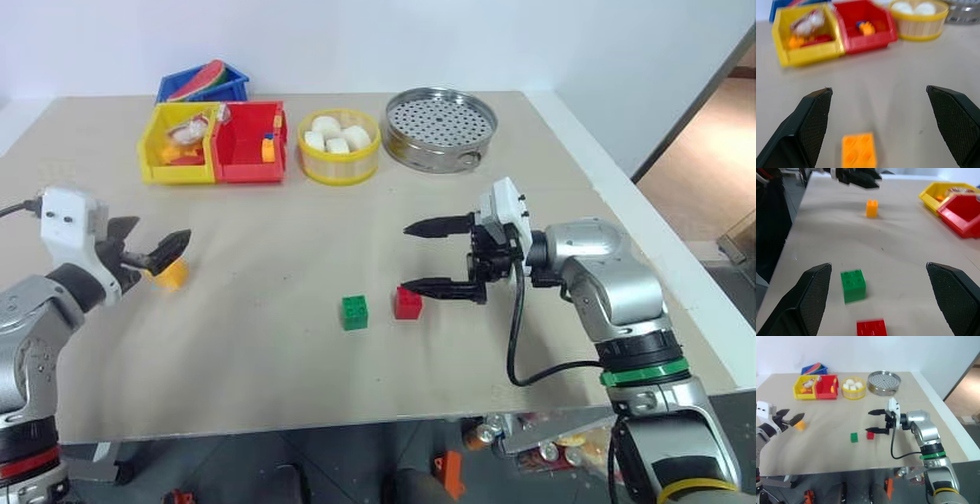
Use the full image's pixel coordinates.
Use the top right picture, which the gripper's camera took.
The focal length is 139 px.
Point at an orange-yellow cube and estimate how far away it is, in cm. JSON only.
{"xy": [858, 150], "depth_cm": 13.4}
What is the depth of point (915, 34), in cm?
33.4
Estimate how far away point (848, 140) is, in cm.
14.1
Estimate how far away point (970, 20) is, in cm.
40.9
